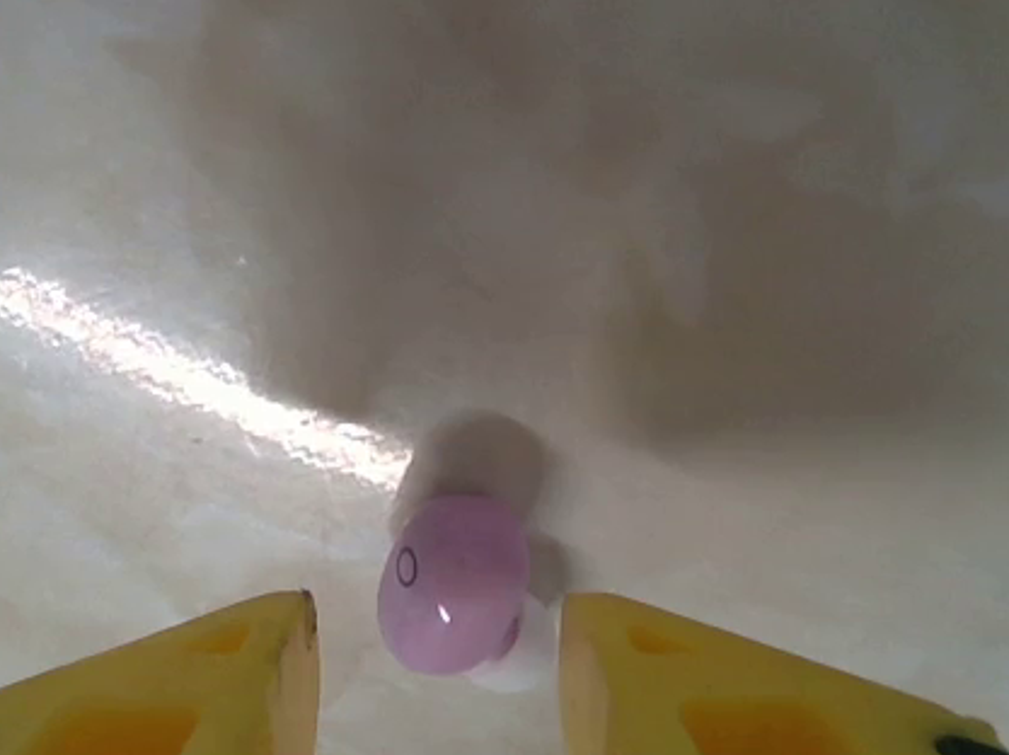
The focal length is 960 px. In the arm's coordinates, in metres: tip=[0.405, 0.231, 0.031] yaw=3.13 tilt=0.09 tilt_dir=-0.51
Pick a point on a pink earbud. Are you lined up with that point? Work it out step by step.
Pink earbud: at (453, 579)
Going straight down, the gripper lands at: (444, 590)
Gap right in the picture ≈ 0.001 m
Gap up in the picture ≈ 0.001 m
Picture right, in the arm's axes = (cos(yaw), sin(yaw)) = (cos(3.13), sin(3.13)) = (-1.000, 0.012)
Picture up, in the arm's axes = (-sin(yaw), cos(yaw)) = (-0.012, -1.000)
Move = gap right × picture right + gap up × picture up = 0.001 × (-1.000, 0.012) + 0.001 × (-0.012, -1.000) = (-0.001, -0.001) m
New position = tip + move = (0.405, 0.231) + (-0.001, -0.001) = (0.404, 0.230) m
Distance to move = √((-0.001)² + (-0.001)²) = 0.001 m
Lined up (within 0.02 m)? 0.001 < 0.02, so yes
